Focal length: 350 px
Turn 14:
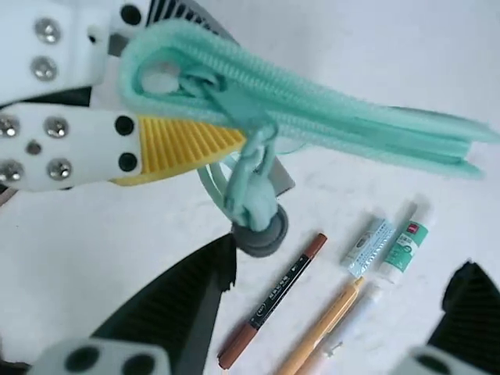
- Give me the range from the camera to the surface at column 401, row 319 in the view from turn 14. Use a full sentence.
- The camera sees the surface at column 401, row 319 in the view from turn 14 at a depth of 36.0 cm.
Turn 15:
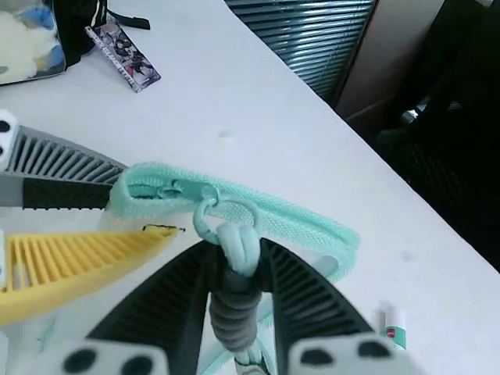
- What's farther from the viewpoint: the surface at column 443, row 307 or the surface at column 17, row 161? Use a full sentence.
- Between the surface at column 443, row 307 and the surface at column 17, row 161, the object deeper in the scene is the surface at column 443, row 307.
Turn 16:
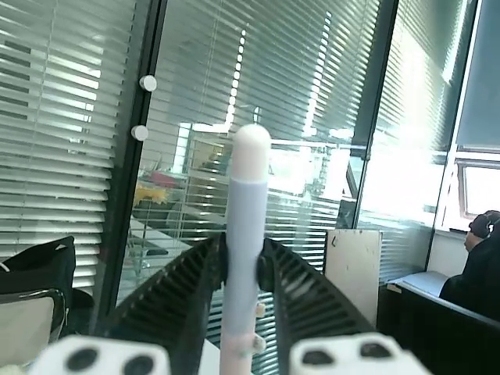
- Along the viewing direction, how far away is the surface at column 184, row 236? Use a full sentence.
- Along the camera's viewing axis, the surface at column 184, row 236 is 89.2 cm out.
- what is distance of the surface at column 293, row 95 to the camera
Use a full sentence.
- The camera is separated from the surface at column 293, row 95 by 109.6 cm.
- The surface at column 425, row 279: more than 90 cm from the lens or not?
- Yes
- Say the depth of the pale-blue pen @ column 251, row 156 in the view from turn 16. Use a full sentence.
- From where the picture was taken, the pale-blue pen @ column 251, row 156 in the view from turn 16 is about 12.0 cm away.
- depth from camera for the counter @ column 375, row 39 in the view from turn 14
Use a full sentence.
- Along the camera's viewing axis, the counter @ column 375, row 39 in the view from turn 14 is 34.7 cm out.
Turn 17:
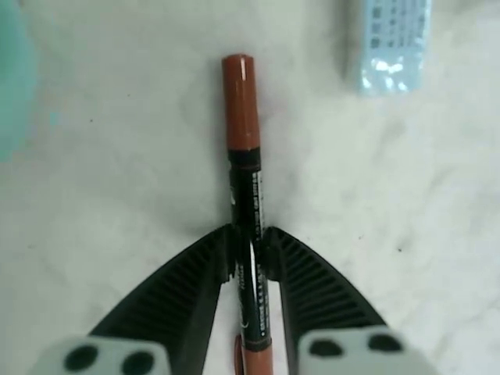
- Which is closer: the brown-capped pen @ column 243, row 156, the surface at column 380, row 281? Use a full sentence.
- For the brown-capped pen @ column 243, row 156 versus the surface at column 380, row 281, closer to the camera is the brown-capped pen @ column 243, row 156.
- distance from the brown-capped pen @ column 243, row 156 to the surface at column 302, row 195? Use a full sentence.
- From the brown-capped pen @ column 243, row 156 to the surface at column 302, row 195 it is 3.0 cm.
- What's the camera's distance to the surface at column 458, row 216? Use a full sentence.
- The distance from the camera to the surface at column 458, row 216 is 14.2 cm.
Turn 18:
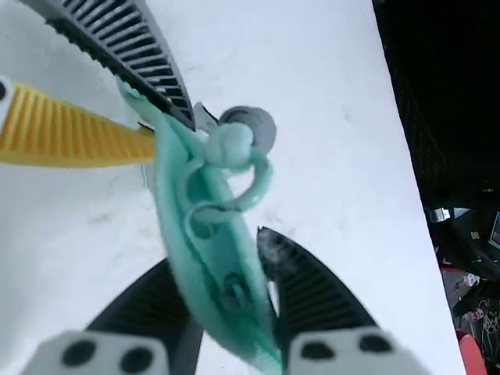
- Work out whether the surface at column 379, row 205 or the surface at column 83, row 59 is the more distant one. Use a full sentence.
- Of the surface at column 379, row 205 and the surface at column 83, row 59, the one farther from the camera is the surface at column 379, row 205.
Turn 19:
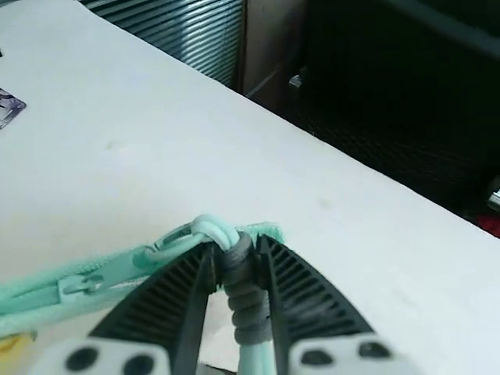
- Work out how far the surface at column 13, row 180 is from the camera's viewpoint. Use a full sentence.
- The surface at column 13, row 180 is at a depth of 39.8 cm.
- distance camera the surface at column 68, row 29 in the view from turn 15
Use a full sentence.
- The z-distance from the camera to the surface at column 68, row 29 in the view from turn 15 is 43.8 cm.
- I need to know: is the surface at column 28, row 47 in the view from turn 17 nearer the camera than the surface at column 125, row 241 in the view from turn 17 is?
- Yes
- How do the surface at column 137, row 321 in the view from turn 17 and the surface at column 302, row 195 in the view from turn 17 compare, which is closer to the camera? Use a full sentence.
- The surface at column 137, row 321 in the view from turn 17 and the surface at column 302, row 195 in the view from turn 17 differ in depth, and the closer of them is the surface at column 137, row 321 in the view from turn 17.
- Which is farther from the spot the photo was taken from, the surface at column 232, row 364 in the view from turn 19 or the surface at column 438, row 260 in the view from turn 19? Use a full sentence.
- Measured from the camera, the farther of the surface at column 232, row 364 in the view from turn 19 and the surface at column 438, row 260 in the view from turn 19 is the surface at column 438, row 260 in the view from turn 19.
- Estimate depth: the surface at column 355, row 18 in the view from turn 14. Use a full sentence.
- The estimated depth of the surface at column 355, row 18 in the view from turn 14 from the camera is 34.1 cm.
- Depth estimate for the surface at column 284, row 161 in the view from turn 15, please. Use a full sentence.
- The depth of the surface at column 284, row 161 in the view from turn 15 is 48.7 cm.
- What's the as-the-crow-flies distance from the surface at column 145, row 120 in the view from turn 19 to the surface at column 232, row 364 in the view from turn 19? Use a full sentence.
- In the real scene, the surface at column 145, row 120 in the view from turn 19 and the surface at column 232, row 364 in the view from turn 19 are separated by 33.9 cm, point to point.
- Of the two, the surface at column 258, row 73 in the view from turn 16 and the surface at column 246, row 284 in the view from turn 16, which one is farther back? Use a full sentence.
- Of the pair the surface at column 258, row 73 in the view from turn 16 and the surface at column 246, row 284 in the view from turn 16, the one farther out is the surface at column 258, row 73 in the view from turn 16.
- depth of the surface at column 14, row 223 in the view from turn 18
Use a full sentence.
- Seen from the camera, the surface at column 14, row 223 in the view from turn 18 lies at a depth of 23.8 cm.
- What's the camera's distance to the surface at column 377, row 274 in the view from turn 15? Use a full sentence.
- The distance between the lens and the surface at column 377, row 274 in the view from turn 15 is 41.5 cm.
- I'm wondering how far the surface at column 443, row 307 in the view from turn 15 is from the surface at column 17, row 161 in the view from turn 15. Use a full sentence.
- In the real scene, the surface at column 17, row 161 in the view from turn 15 and the surface at column 443, row 307 in the view from turn 15 are separated by 44.3 cm, point to point.
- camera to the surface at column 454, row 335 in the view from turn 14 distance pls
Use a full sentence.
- The surface at column 454, row 335 in the view from turn 14 appears at a camera distance of 7.9 cm.
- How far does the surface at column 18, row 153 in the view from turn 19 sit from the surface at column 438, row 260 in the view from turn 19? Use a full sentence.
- In the real scene, the surface at column 438, row 260 in the view from turn 19 and the surface at column 18, row 153 in the view from turn 19 are separated by 52.4 cm, point to point.
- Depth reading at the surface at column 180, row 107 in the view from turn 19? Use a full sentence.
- Judging by eye, the surface at column 180, row 107 in the view from turn 19 is 52.9 cm from the camera.
